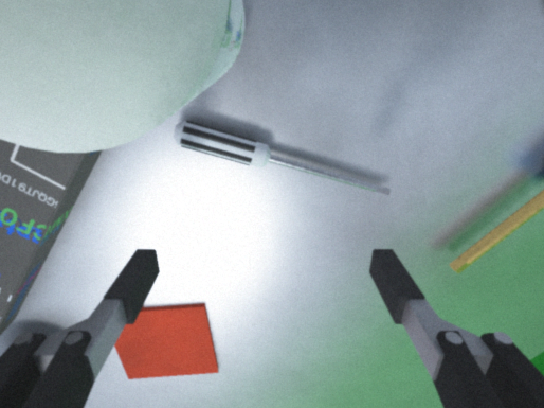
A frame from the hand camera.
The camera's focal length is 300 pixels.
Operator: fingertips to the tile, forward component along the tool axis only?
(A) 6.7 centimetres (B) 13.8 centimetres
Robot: (A) 6.7 centimetres
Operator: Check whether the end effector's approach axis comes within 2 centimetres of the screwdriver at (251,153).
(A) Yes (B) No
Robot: (B) No
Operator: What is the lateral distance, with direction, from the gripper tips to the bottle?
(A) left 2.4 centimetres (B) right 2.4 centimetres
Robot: (A) left 2.4 centimetres
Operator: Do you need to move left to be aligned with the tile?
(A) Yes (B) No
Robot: (A) Yes
